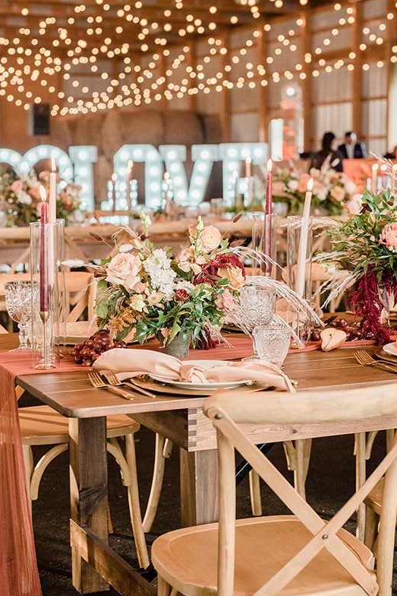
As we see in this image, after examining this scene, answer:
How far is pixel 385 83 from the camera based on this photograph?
43.2 feet

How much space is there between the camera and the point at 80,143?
1794 cm

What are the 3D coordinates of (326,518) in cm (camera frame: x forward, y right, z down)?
(342, 45, 78)

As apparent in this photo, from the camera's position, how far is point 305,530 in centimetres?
214

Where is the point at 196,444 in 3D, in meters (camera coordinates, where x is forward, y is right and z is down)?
(2.07, 0.00, 0.31)

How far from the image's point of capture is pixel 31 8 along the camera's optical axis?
14.4 m

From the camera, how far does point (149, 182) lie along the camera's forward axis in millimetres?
10405

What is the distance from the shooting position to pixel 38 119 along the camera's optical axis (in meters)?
9.19

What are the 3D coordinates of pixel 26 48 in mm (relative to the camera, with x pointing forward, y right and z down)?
(18683, -3286, -4750)

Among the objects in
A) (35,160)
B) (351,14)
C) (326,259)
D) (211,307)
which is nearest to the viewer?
(211,307)

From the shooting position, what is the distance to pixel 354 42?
13702 mm

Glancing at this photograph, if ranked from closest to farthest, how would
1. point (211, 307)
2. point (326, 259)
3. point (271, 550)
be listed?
1. point (271, 550)
2. point (211, 307)
3. point (326, 259)

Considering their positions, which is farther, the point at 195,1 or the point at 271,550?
the point at 195,1

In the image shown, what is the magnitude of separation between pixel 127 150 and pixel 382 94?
175 inches

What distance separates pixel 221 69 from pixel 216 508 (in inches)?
631

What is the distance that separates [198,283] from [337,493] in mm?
1593

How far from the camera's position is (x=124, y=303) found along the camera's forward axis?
2.43 meters

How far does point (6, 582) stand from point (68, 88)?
61.7ft

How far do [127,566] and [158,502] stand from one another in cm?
102

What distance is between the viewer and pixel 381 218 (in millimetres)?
2730

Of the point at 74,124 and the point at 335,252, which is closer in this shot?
the point at 335,252

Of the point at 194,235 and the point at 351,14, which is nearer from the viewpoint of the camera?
the point at 194,235

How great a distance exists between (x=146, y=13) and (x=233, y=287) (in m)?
13.0
